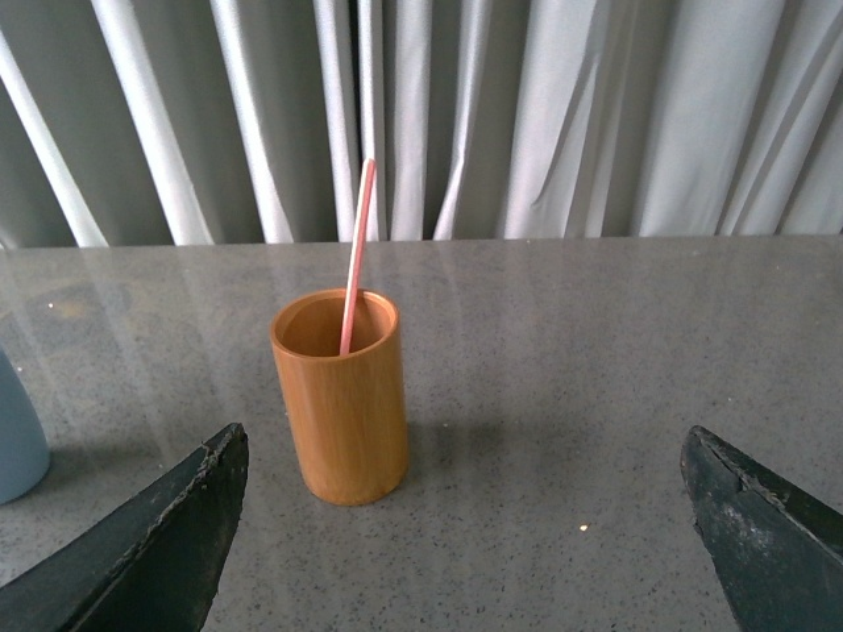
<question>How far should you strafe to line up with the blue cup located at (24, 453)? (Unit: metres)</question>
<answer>Close to 0.291 metres left.</answer>
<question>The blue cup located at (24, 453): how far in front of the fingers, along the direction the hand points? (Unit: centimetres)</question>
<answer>19.6 centimetres or so.</answer>
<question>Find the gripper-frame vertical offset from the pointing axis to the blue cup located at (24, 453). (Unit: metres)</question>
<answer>Shift 0.197 metres down.</answer>
